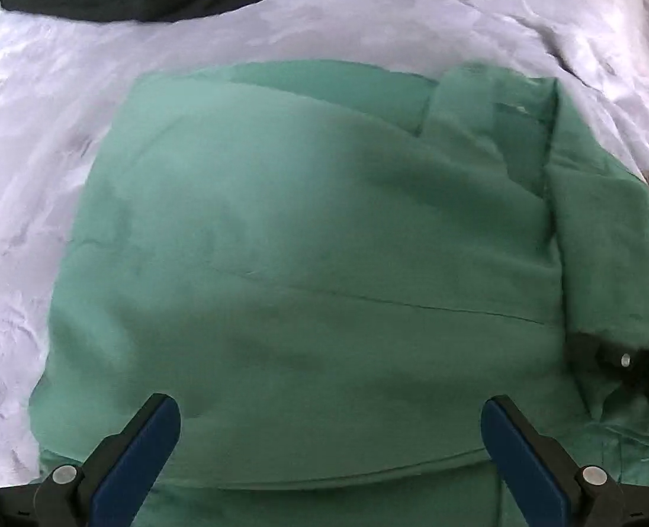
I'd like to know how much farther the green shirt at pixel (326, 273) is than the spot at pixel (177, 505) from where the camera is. 5.0 cm
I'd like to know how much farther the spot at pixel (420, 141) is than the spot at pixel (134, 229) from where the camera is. 4.5 cm
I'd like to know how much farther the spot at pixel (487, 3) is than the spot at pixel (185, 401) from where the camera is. 19.0 cm
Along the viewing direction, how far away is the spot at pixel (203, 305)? 14.7 cm
